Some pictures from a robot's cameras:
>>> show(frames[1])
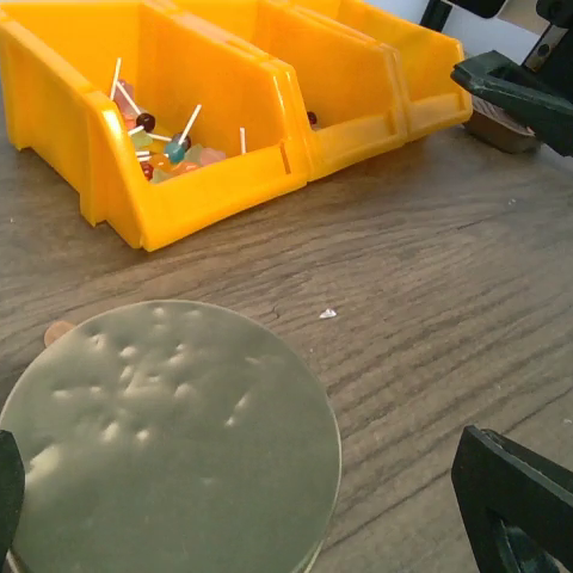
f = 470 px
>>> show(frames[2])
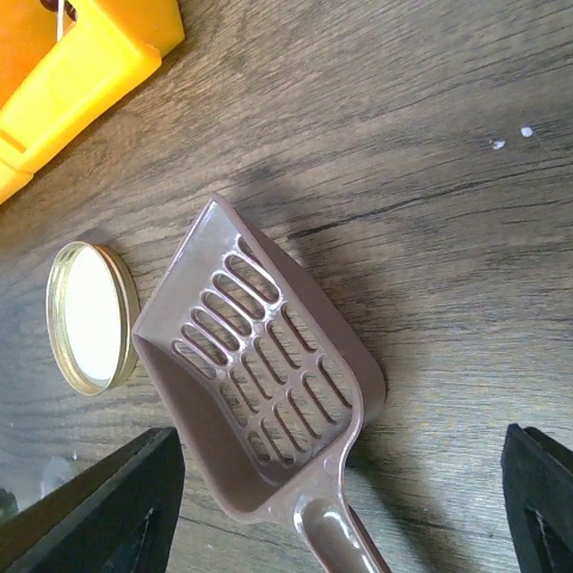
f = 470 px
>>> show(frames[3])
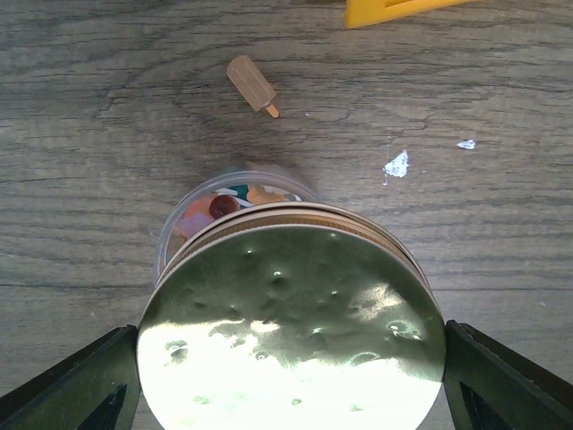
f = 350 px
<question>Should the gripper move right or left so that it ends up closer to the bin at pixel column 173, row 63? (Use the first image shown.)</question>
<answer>Left.</answer>
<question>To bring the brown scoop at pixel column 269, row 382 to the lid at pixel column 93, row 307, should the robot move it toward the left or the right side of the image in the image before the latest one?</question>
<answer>Left.</answer>
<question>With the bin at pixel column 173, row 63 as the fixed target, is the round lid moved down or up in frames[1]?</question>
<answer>Up.</answer>
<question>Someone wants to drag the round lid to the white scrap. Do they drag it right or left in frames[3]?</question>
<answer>Right.</answer>
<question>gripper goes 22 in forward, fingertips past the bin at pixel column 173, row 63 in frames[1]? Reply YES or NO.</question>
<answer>YES.</answer>
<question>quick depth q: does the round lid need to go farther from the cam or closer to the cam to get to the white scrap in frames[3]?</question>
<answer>Farther.</answer>
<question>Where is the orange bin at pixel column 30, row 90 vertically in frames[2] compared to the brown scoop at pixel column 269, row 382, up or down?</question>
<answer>Up.</answer>
